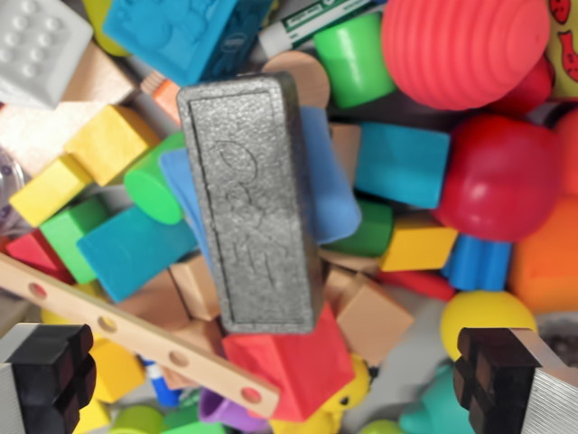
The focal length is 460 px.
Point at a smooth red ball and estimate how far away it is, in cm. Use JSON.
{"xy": [502, 189], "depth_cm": 25.7}
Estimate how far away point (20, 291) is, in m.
0.295
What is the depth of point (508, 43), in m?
0.210
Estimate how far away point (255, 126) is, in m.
0.205
